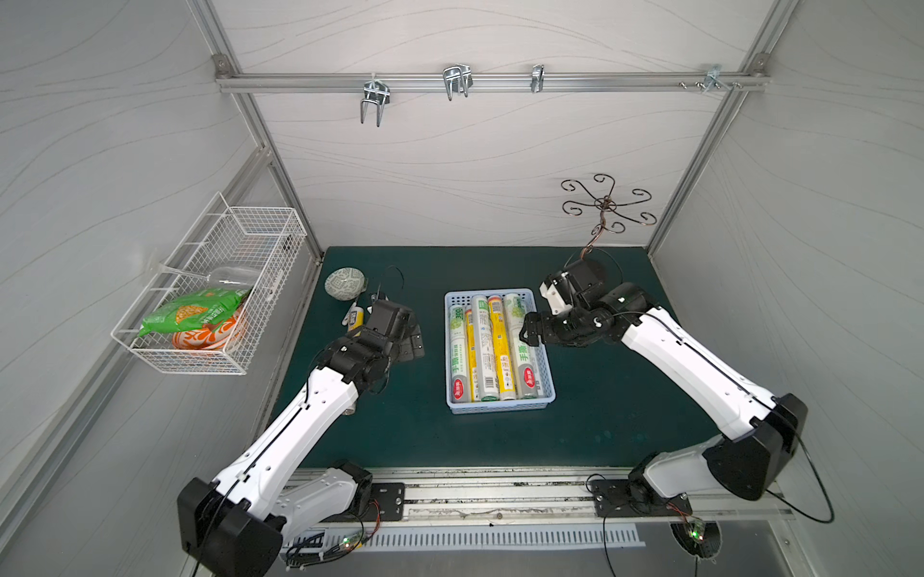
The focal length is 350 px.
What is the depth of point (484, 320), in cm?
95.8
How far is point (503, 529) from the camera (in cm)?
72.0
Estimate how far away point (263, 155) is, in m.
0.914
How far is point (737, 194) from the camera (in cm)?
89.1
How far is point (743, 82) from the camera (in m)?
0.809
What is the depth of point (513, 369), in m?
0.876
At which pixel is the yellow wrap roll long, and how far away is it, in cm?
(472, 366), 90.7 cm
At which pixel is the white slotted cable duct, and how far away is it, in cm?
(446, 536), 71.0 cm
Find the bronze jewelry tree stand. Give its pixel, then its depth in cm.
(605, 203), 90.4 cm
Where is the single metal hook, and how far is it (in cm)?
(537, 83), 79.6 cm
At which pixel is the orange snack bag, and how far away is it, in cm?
(212, 336), 63.5 cm
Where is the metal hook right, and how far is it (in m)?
(713, 78), 0.782 m
